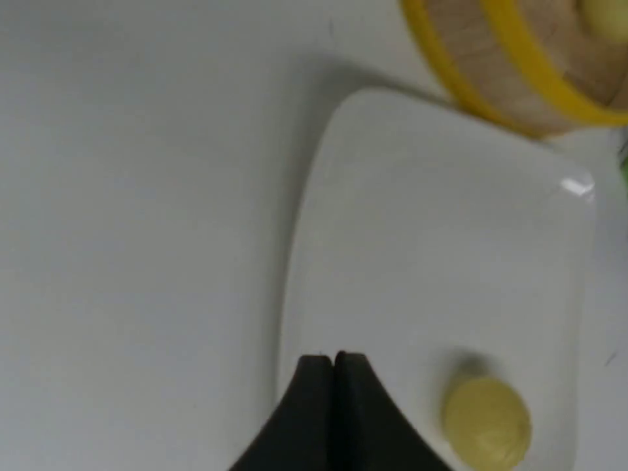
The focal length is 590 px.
In camera coordinates, the spot at pixel column 424, row 449 has a depth of 8.1 centimeters.
The direct distance between the spot at pixel column 24, row 97 and the spot at pixel column 369, row 114 works out to 16.5 centimeters.
The distance from the camera to the spot at pixel column 360, row 381 comes out to 10.1 centimeters.
